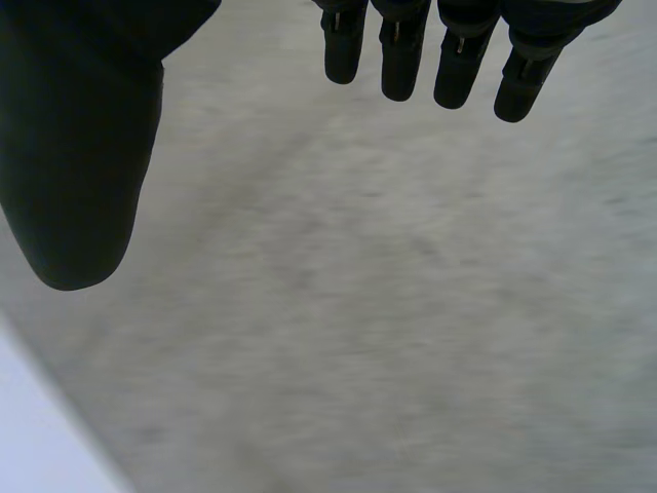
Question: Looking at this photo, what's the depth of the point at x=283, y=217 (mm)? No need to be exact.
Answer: 669 millimeters

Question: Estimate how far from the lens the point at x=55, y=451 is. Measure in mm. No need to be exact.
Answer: 526 millimeters

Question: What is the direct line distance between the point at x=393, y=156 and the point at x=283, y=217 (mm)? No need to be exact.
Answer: 213 millimeters

